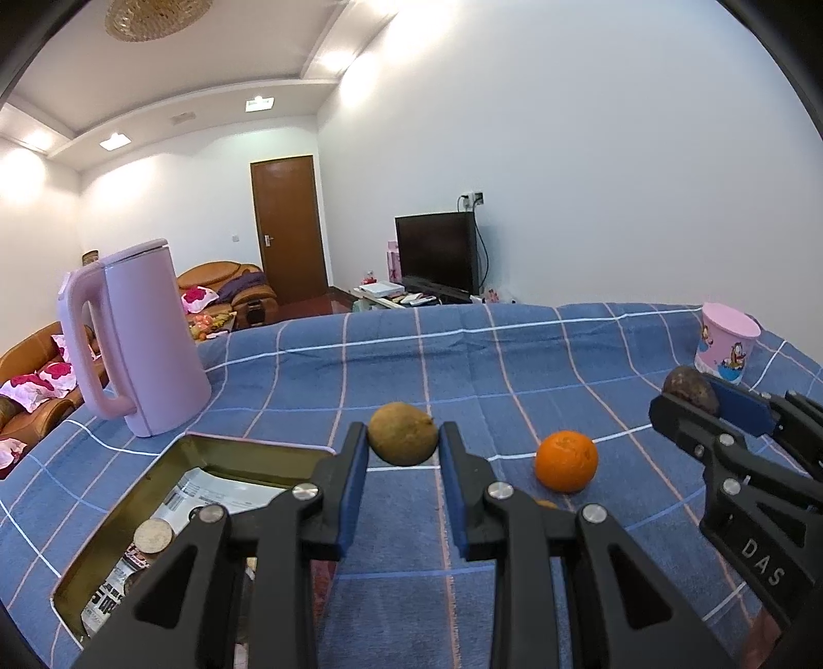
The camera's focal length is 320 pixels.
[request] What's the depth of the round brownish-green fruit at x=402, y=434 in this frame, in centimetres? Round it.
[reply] 11
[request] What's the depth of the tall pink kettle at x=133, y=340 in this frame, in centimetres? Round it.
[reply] 25
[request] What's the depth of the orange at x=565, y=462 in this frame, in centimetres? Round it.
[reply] 18
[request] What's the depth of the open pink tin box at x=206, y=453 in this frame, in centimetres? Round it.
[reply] 22
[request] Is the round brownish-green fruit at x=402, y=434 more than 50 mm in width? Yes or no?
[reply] No
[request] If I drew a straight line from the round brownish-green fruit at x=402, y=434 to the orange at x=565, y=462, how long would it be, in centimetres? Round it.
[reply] 13
